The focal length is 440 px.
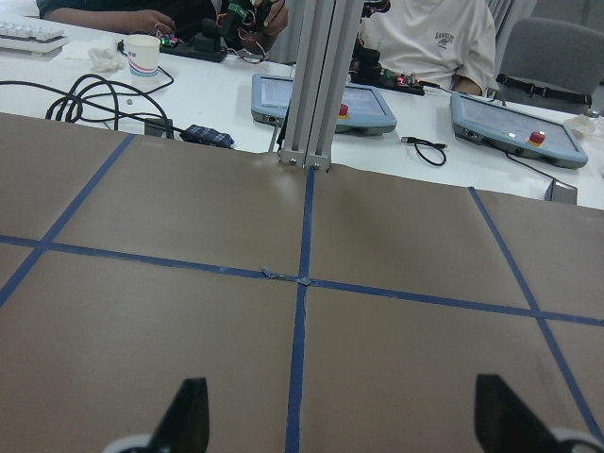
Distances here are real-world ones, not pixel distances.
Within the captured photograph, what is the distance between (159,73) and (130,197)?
24.69 inches

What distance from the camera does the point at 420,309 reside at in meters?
0.427

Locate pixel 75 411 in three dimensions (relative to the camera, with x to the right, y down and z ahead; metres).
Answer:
(-0.155, 0.124, 0.296)

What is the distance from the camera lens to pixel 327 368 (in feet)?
1.167

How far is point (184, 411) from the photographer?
0.400 ft

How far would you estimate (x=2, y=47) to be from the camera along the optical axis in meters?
0.946

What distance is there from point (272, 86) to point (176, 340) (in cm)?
75.3

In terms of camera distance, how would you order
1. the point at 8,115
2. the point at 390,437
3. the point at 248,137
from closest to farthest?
the point at 390,437 → the point at 8,115 → the point at 248,137

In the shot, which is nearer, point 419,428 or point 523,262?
point 419,428

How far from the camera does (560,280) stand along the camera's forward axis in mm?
500

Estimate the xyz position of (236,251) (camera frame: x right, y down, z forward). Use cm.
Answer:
(-7.0, 2.4, 44.7)

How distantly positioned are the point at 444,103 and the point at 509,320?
2.976ft

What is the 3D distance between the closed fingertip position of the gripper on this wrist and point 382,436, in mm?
188

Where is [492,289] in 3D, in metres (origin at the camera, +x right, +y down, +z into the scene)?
(0.201, 0.065, 0.468)

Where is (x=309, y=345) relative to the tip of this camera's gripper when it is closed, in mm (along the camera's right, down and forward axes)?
(-9, 42, 209)

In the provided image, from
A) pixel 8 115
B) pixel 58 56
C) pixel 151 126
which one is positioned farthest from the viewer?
pixel 58 56

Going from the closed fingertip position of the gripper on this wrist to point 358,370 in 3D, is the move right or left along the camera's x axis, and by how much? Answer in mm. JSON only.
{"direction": "right", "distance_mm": 32}

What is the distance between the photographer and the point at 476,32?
1.615m

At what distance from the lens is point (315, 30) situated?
493 millimetres

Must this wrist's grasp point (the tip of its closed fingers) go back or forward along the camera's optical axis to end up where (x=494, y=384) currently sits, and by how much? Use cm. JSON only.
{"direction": "back", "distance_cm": 2.6}

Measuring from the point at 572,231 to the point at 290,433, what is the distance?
48.8 centimetres

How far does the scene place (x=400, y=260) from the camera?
1.574 feet

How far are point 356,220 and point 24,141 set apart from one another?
42.1cm

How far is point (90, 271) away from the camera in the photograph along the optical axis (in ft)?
1.294

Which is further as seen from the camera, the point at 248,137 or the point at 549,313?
the point at 248,137

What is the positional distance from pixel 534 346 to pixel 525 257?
145 mm

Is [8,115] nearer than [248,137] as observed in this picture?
Yes
